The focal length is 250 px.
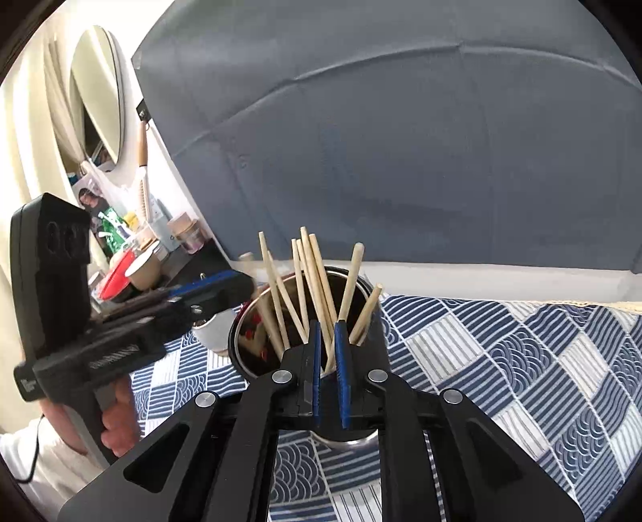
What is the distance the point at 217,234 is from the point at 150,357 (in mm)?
551

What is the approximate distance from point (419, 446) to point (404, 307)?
11.88 inches

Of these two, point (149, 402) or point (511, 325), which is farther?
point (149, 402)

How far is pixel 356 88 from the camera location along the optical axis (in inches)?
9.39

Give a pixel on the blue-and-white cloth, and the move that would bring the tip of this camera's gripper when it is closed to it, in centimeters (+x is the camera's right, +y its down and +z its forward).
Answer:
(522, 361), offset (23.7, 7.5, 7.3)

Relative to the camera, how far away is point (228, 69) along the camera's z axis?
10.60 inches

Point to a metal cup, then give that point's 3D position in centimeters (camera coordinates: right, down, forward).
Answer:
(241, 341), at (-5.7, 5.4, 16.8)

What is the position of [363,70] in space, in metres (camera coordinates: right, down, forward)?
(0.051, -0.231, 0.218)

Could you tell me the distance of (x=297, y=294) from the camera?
202mm

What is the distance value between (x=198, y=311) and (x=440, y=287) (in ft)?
1.12

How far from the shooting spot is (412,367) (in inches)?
10.40

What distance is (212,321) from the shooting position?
334 millimetres

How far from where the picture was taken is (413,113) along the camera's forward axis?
0.23 meters

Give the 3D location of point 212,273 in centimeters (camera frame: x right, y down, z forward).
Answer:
(-28.5, 1.6, 61.1)

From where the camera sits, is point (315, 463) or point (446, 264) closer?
point (315, 463)

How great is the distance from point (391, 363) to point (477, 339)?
0.11 metres

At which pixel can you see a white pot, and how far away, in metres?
(213, 329), 0.339 metres

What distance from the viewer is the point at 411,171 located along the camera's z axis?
287 millimetres

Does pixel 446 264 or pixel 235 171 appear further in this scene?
pixel 235 171

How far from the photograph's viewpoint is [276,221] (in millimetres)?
460
